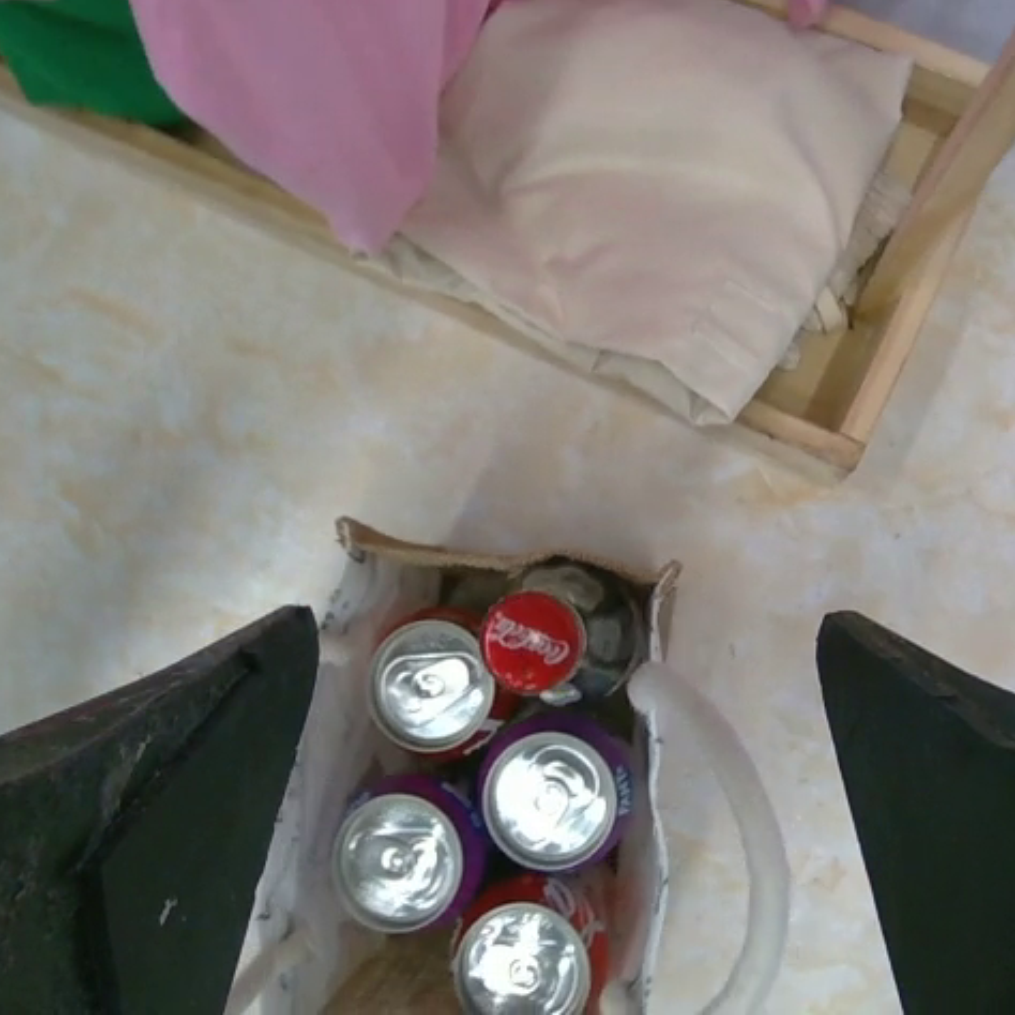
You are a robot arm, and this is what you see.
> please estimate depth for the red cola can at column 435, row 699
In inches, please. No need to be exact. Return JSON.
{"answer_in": 14}
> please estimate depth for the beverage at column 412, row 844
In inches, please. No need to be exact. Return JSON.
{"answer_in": 13}
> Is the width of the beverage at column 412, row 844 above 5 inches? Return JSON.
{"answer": false}
